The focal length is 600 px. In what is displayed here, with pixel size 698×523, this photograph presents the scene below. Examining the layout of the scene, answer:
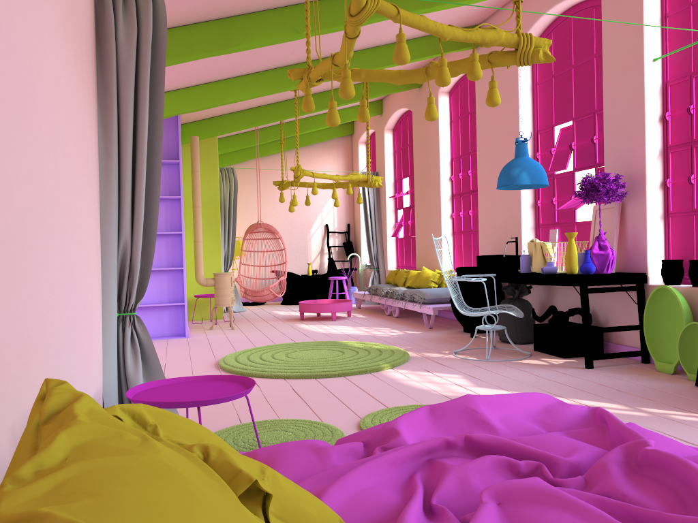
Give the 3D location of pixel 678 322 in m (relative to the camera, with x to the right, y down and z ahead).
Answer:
(2.78, 0.46, 5.09)

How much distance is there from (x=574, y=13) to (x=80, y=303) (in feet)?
20.3

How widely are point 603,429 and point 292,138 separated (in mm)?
12163

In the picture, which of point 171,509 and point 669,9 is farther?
point 669,9

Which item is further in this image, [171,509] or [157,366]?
[157,366]

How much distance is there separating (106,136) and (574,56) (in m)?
5.29

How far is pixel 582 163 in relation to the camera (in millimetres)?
6605

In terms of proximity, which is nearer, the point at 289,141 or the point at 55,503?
the point at 55,503

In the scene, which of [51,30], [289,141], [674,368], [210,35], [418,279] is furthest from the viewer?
[289,141]

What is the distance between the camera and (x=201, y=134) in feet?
30.2

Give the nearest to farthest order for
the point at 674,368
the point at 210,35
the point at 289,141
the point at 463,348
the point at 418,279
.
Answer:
the point at 674,368 → the point at 210,35 → the point at 463,348 → the point at 418,279 → the point at 289,141

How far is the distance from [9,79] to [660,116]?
5.45 meters

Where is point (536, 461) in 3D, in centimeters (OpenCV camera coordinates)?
(59, 60, 189)

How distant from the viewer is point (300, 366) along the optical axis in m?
5.49

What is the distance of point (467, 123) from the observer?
9126 mm

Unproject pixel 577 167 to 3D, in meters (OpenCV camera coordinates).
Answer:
(2.52, -1.11, 6.67)

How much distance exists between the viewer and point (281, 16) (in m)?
5.44

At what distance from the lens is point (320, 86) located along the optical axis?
30.3 ft

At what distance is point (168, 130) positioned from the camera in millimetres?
8118

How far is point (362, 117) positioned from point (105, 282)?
90.7 inches

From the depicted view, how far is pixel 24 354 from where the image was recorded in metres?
1.62

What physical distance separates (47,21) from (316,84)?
8.80 ft

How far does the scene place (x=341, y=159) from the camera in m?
14.2
